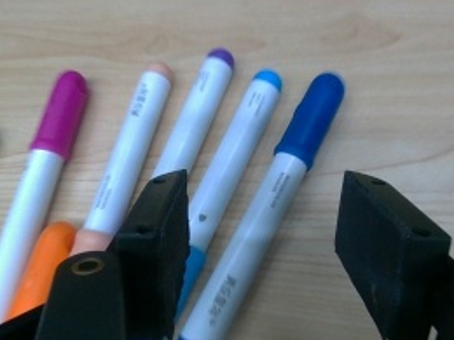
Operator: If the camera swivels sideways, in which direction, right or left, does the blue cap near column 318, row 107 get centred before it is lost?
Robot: right
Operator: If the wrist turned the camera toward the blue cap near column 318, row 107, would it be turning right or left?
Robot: right
